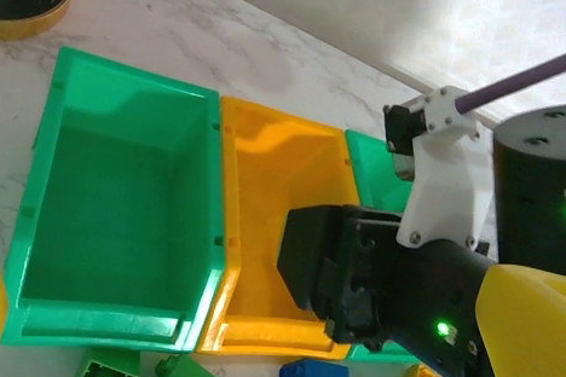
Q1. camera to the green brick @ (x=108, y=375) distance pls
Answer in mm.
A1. About 276 mm

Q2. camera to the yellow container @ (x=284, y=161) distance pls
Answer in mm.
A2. About 430 mm

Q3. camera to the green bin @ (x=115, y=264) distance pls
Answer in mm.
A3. About 336 mm

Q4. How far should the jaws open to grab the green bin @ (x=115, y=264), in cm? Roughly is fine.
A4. About 12 cm

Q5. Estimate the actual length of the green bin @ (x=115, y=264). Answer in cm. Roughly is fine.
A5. About 18 cm

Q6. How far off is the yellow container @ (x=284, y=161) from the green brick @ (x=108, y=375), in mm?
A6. About 228 mm

